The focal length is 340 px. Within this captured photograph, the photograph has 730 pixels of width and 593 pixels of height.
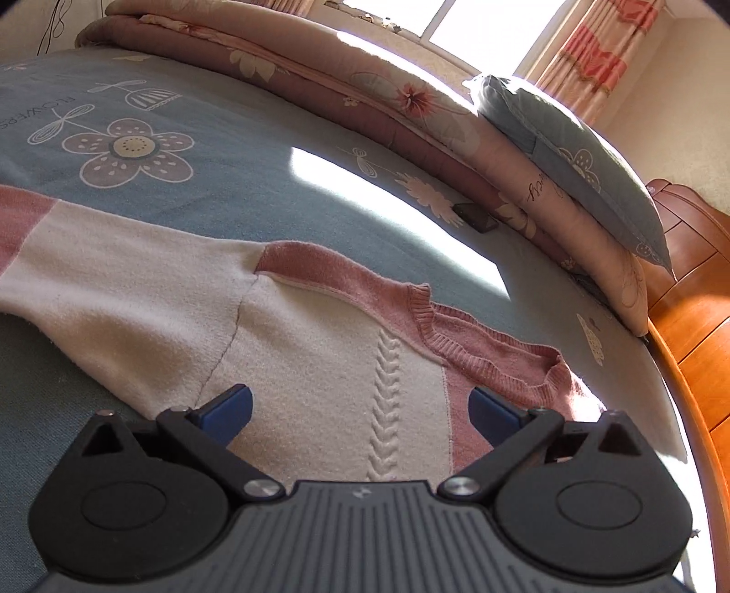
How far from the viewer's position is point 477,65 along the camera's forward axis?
173.0 centimetres

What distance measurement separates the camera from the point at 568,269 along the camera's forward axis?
0.761m

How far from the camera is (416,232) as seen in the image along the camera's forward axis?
1.386 ft

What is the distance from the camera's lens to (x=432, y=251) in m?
0.411

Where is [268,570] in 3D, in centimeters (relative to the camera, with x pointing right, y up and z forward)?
(-1.4, -3.8, 3.8)

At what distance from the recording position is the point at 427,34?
165.1 cm

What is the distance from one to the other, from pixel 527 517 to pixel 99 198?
1.048ft

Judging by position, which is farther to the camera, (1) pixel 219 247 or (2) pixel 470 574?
(1) pixel 219 247

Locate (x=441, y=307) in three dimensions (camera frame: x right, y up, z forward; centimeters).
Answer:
(8.0, 0.2, 33.1)

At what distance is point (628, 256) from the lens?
2.369 feet

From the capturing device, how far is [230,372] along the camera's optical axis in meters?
0.165

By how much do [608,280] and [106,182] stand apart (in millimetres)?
1005

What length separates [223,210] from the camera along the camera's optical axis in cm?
27.2

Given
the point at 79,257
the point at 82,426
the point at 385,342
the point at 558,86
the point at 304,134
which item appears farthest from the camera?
the point at 558,86

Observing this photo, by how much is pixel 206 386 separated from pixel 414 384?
14.5 cm

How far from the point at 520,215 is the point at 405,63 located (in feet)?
1.446

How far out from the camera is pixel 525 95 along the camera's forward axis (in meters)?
0.546

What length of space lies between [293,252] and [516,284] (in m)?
0.379

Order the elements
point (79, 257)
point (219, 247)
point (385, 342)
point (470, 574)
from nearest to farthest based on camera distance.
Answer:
point (470, 574)
point (79, 257)
point (219, 247)
point (385, 342)

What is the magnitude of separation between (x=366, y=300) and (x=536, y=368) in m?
0.218

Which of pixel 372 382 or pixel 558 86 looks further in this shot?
pixel 558 86

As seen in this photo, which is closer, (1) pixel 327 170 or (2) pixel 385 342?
(2) pixel 385 342

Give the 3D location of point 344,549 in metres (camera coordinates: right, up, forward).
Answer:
(-0.003, -0.037, 0.043)
